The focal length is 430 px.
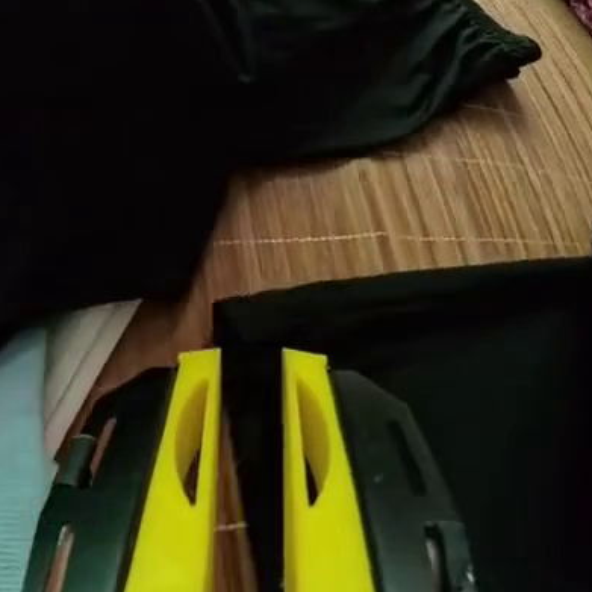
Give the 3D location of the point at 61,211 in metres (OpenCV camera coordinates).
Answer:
(-0.093, -0.037, 0.156)

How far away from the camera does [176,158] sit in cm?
19.3

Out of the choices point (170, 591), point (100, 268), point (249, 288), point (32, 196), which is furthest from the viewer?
point (249, 288)

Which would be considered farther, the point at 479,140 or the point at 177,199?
the point at 479,140

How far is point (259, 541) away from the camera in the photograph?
0.174 m

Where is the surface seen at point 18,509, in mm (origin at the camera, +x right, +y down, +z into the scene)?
(-86, 64, 104)

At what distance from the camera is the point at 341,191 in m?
0.266

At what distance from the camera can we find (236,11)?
0.192m

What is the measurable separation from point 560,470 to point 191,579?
254 millimetres

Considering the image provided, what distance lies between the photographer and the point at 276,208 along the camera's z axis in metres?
0.250

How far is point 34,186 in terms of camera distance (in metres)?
0.143

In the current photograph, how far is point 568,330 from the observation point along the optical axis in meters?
0.260

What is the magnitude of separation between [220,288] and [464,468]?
0.531 ft

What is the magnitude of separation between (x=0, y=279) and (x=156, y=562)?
12.9 centimetres

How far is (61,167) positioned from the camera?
14.9 cm

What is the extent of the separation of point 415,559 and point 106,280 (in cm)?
16.8

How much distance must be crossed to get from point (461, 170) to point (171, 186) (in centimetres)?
20.9

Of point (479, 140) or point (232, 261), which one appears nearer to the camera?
point (232, 261)

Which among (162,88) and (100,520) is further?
(162,88)

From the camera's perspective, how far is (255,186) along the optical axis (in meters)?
0.252

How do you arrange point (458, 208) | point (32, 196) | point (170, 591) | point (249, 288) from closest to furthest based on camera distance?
point (170, 591) < point (32, 196) < point (249, 288) < point (458, 208)

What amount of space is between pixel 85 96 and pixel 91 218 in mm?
52

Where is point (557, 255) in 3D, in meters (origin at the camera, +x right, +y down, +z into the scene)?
(0.199, -0.037, 0.298)
